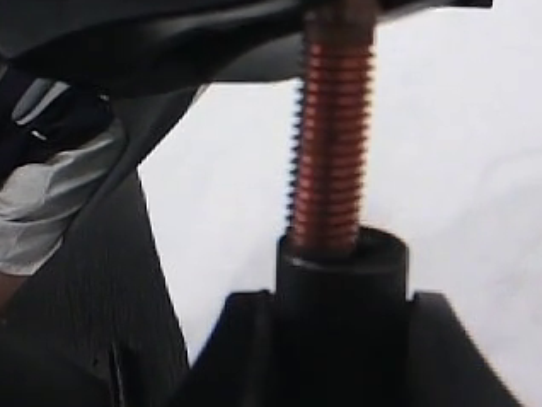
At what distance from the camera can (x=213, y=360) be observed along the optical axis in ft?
0.339

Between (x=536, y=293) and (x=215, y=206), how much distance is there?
279 mm

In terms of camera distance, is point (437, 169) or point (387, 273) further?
point (437, 169)

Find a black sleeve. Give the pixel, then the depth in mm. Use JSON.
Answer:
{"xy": [340, 280], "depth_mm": 105}

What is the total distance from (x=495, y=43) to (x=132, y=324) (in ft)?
0.927

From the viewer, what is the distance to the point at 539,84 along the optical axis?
388 mm

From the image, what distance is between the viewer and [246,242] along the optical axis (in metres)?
0.500

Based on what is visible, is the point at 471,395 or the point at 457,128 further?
the point at 457,128

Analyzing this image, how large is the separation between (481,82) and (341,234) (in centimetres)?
33.7

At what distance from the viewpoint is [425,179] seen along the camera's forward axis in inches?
16.14

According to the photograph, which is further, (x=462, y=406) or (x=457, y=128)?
(x=457, y=128)

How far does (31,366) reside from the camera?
47.0 cm

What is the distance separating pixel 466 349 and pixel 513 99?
313mm

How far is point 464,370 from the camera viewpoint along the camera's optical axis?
0.099 meters

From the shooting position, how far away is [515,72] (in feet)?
1.335

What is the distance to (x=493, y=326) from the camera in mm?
324

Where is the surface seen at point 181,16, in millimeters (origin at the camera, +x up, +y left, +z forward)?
(25, 12, 112)

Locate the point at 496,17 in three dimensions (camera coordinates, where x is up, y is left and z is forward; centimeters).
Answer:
(10.2, -12.4, 44.8)
